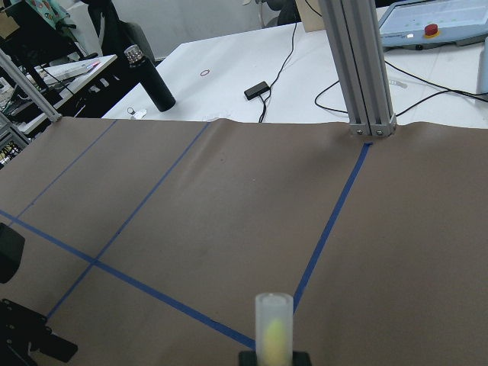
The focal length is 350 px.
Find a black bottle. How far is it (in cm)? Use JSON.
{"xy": [141, 65], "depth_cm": 113.8}
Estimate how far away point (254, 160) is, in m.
0.670
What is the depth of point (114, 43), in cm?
232.6
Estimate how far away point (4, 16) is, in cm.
177.2
